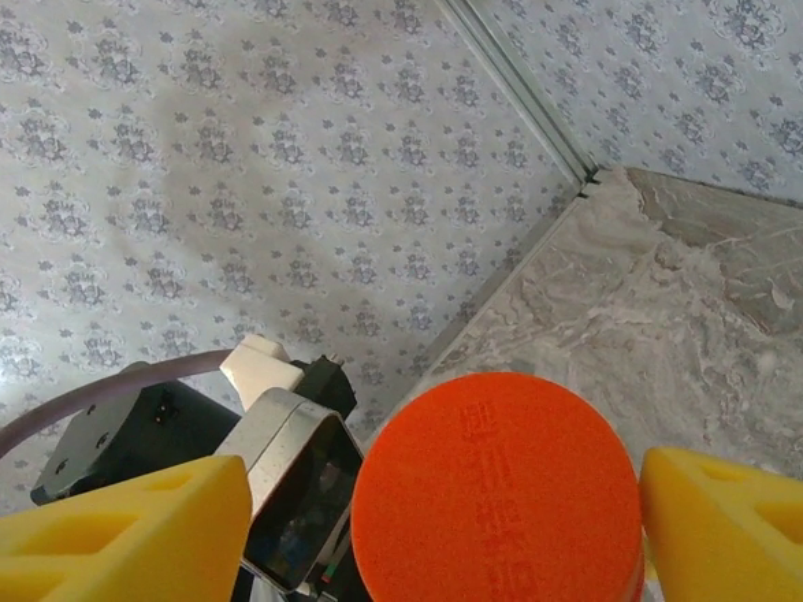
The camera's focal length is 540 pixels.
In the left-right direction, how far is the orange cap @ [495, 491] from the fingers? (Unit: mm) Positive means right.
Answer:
+9
